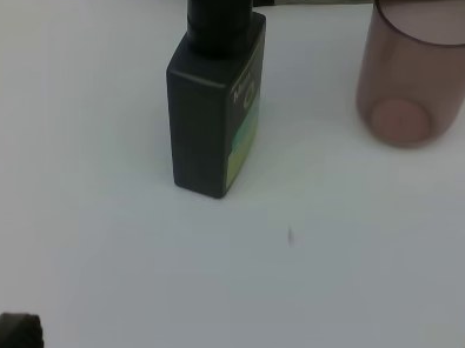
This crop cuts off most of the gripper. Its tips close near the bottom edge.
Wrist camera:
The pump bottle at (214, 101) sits 231 millimeters from the gripper's fingertips.
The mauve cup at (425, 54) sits 284 millimeters from the gripper's fingertips.
